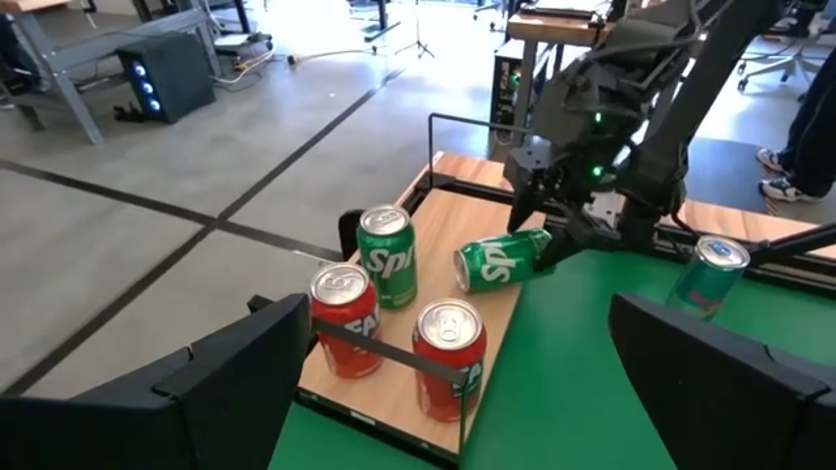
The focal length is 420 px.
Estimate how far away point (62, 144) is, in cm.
290.1
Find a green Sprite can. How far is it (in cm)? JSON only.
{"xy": [384, 230], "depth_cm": 46.1}
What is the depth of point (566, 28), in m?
1.729
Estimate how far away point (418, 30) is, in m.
4.730
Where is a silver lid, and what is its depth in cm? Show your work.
Position in the image: (448, 319)
Edges: (418, 324), (481, 324)
Apparent size = 481 - 418 = 63 px
Physical size ~ 5.3 cm
Distance = focal length * physical size / apparent size = 420 * 5.3 / 63 = 35.3 cm
